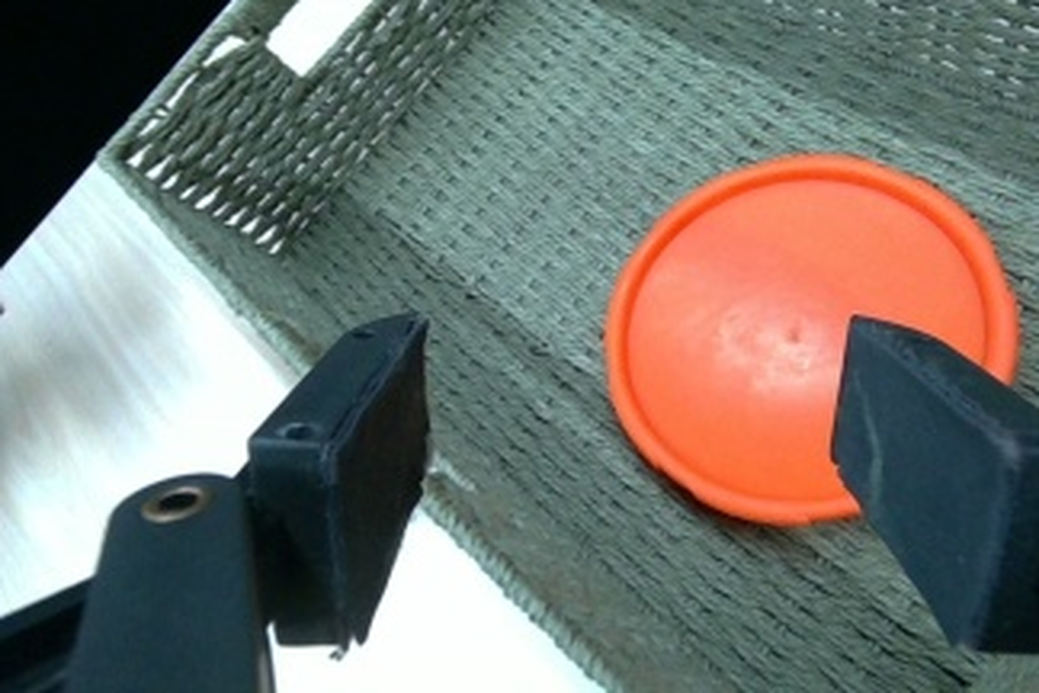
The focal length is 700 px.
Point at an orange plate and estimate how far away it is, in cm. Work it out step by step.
Pixel: (816, 239)
Edge pixels: (649, 461), (948, 199)
Apparent size = √((948 - 649)² + (461 - 199)²) = 398 px
Actual size ≈ 15.0 cm
Depth = focal length × actual size / apparent size = 700 × 15.0 / 398 = 26.4 cm
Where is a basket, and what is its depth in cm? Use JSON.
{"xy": [582, 62], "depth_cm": 37.8}
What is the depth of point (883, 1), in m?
0.283
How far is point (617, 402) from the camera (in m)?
0.276
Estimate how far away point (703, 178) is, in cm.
32.6
